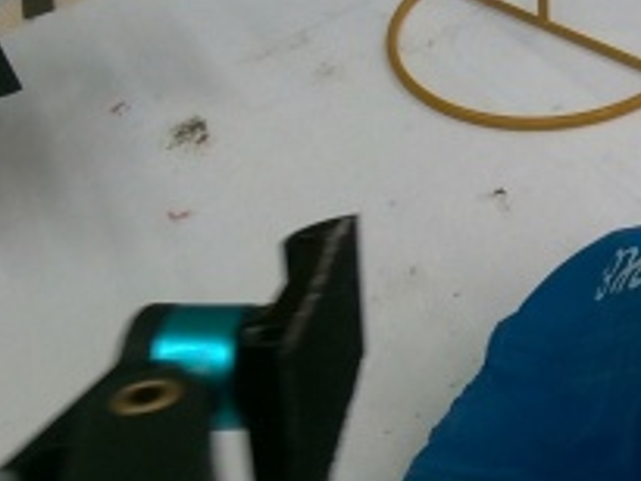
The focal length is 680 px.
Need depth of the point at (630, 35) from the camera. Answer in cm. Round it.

31

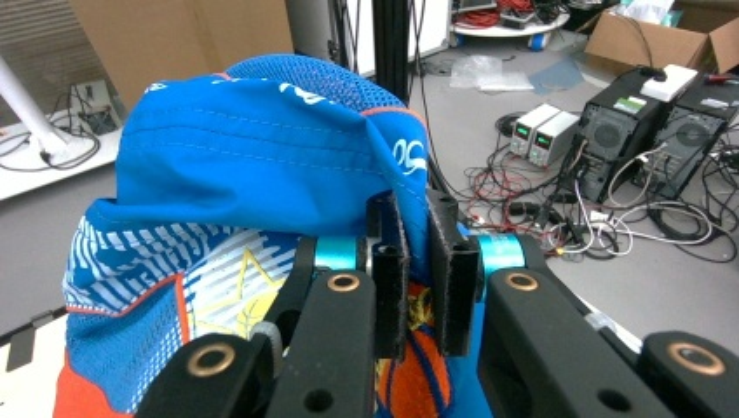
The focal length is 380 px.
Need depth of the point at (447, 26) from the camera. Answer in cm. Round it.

216

